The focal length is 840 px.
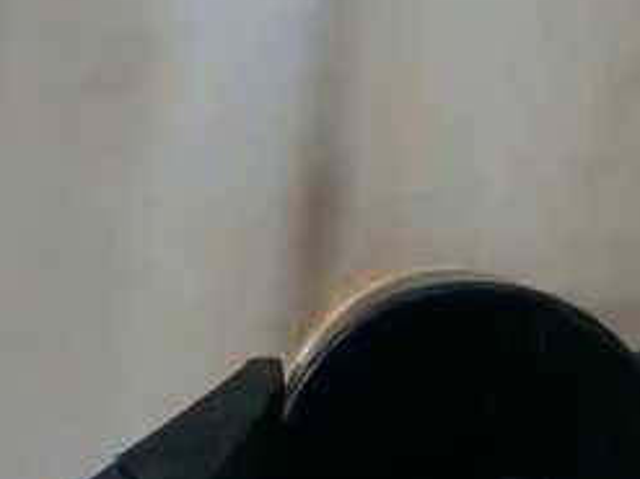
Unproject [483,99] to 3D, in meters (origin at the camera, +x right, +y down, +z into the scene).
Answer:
(0.041, -0.035, 0.207)

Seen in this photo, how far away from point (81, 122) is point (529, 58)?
0.365ft

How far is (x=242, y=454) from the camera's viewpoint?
3.15 inches

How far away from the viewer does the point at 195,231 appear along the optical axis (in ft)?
0.679

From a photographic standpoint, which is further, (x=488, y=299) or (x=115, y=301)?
(x=115, y=301)

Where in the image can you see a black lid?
(475,472)

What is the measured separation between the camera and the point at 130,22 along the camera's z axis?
0.207 metres

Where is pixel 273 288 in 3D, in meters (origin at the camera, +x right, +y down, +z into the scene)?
(-0.011, 0.012, 0.207)

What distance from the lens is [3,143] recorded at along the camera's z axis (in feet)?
0.679

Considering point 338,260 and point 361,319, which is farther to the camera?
point 338,260

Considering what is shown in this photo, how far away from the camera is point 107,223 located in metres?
0.207

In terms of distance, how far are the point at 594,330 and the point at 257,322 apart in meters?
0.125

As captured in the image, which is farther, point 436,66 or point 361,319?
point 436,66

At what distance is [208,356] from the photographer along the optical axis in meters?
0.207

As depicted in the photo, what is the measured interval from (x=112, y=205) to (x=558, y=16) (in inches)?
4.71

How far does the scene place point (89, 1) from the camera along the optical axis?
0.207 metres

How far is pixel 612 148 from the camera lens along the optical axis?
0.679 ft
